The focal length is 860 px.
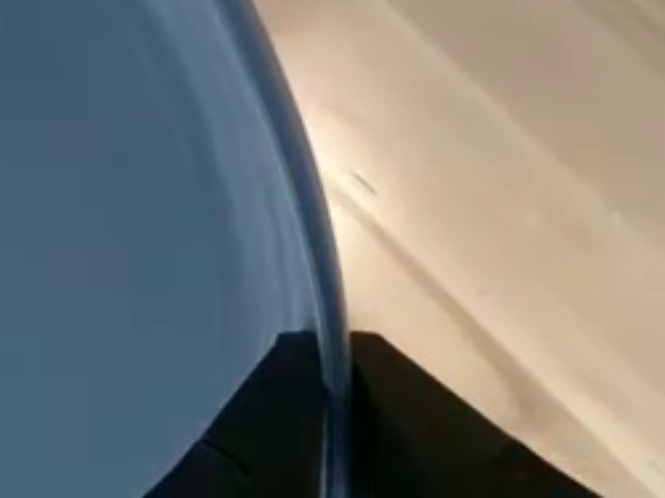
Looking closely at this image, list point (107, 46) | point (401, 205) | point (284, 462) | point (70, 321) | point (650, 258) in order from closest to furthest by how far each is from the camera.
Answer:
point (284, 462)
point (107, 46)
point (70, 321)
point (650, 258)
point (401, 205)

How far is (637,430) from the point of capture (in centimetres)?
33.8

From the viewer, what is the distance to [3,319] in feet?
0.462

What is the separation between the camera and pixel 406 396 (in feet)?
0.284

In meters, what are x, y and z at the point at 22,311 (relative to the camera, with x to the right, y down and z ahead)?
(-0.051, 0.010, 0.139)

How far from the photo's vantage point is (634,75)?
0.859 ft

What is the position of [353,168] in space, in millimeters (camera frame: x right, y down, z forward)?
(8, -34, 359)

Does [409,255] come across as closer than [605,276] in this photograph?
No

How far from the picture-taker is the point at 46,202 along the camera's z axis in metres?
0.130

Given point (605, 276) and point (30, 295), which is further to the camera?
point (605, 276)

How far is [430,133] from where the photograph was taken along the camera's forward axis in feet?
1.061

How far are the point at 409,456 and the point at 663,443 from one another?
11.46 inches

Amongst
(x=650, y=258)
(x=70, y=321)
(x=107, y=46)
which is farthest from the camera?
(x=650, y=258)

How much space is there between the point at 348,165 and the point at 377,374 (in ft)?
0.896

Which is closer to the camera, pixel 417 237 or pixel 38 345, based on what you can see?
pixel 38 345

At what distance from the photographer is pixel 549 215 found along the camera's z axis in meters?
0.309

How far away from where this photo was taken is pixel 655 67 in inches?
10.09

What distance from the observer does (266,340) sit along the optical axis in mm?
120

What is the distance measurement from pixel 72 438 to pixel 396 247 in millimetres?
239

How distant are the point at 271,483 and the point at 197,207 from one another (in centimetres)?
6.0

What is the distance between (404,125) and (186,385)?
21.5 cm

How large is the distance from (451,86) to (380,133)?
0.043 m

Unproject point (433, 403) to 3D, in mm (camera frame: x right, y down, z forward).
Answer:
(9, 15, 84)
